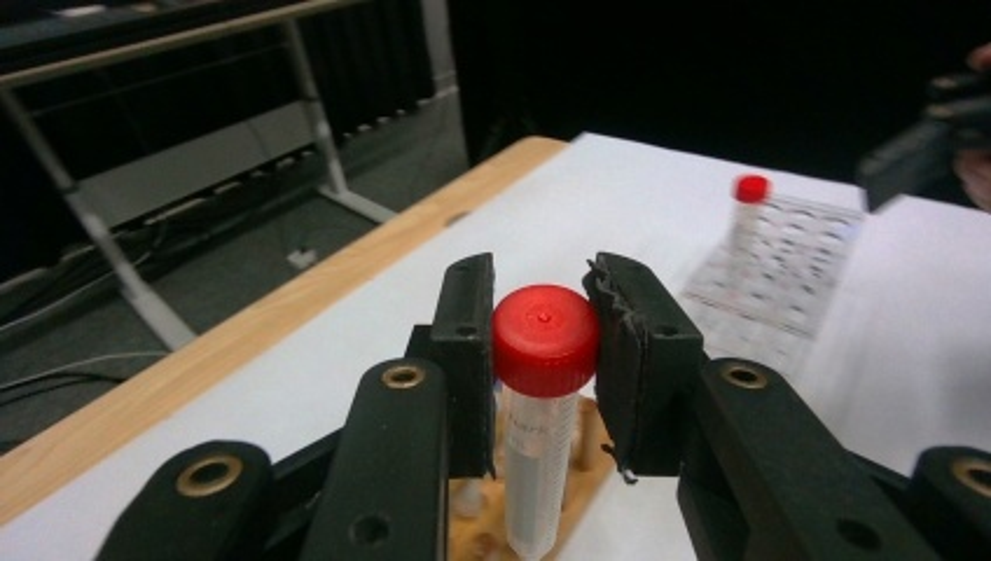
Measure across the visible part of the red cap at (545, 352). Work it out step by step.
True size ≈ 2.2 cm
Edge pixels: (545, 286), (545, 396)
Apparent size = 396 − 286 = 110 px
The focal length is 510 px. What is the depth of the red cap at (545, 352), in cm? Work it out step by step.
Depth = focal length × true size / apparent size = 510 × 2.2 / 110 = 10.2 cm
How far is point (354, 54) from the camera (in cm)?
226.5
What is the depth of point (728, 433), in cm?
6.0
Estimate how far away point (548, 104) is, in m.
1.457
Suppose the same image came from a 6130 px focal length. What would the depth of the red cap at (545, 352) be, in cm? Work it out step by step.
Depth = focal length × true size / apparent size = 6130 × 2.2 / 110 = 122.6 cm
